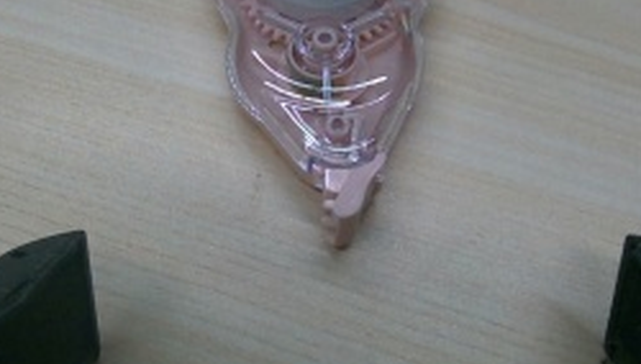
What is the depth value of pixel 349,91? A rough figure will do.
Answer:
around 115mm
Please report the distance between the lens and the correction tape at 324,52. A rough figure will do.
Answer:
around 118mm
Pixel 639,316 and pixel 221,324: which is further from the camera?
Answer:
pixel 221,324
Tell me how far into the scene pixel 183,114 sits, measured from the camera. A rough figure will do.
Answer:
around 125mm
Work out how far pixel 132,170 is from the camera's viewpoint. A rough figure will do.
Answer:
around 117mm
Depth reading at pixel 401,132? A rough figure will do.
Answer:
around 124mm
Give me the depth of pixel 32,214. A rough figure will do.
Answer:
around 111mm
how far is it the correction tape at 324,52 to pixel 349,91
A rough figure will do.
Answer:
around 10mm
